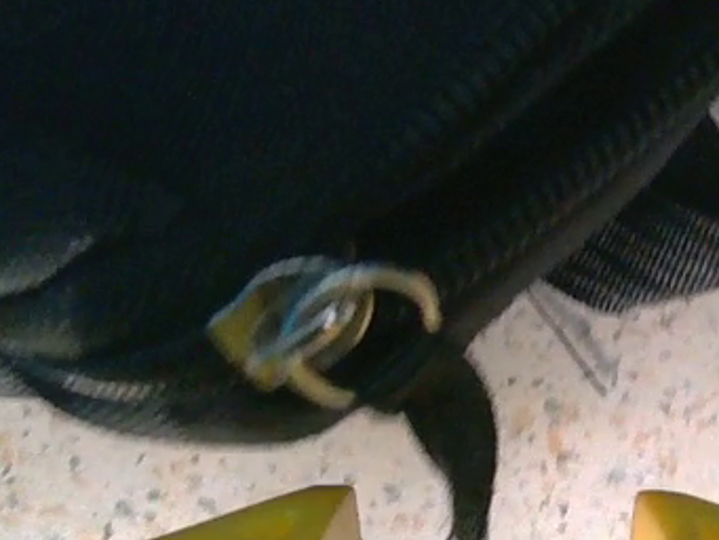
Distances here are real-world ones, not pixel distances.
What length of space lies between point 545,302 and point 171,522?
3.06 inches

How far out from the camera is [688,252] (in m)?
0.130

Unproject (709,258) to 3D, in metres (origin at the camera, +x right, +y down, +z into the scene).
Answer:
(0.057, -0.002, 0.128)

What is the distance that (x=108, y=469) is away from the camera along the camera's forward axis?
0.156 m

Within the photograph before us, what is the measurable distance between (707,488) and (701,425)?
1.2cm

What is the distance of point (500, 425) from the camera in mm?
148

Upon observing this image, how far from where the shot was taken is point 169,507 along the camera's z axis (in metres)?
0.155

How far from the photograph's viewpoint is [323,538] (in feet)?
0.264

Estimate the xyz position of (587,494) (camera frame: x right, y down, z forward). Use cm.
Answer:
(4.1, 4.1, 14.6)

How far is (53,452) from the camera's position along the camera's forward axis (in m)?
0.157

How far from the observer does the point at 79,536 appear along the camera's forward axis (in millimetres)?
157

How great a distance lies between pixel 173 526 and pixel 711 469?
3.85 inches

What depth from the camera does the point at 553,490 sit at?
147 mm

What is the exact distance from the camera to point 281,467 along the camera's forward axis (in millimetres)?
153

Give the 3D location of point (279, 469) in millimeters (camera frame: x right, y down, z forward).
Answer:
(-14, 36, 153)
